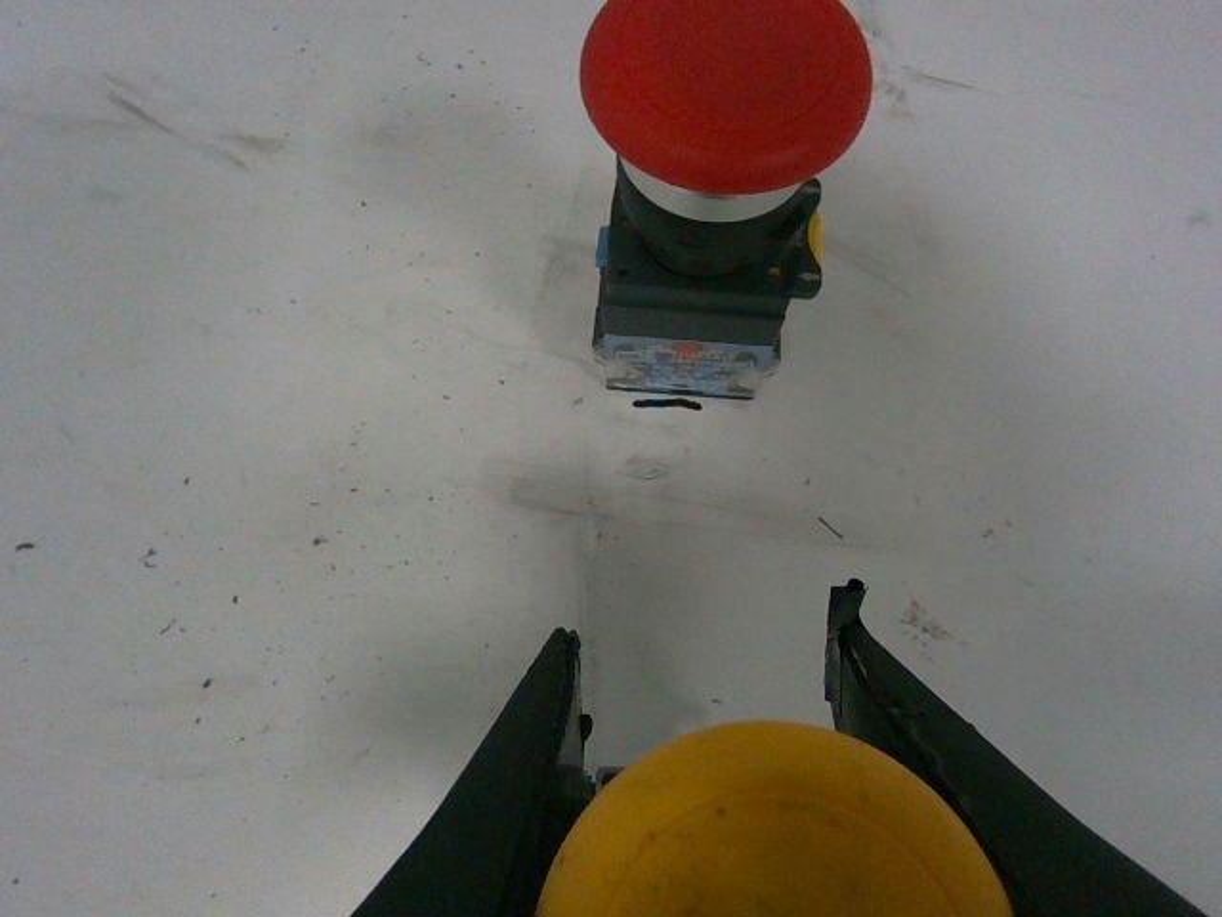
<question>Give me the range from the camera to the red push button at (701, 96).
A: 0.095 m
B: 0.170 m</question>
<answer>A: 0.095 m</answer>
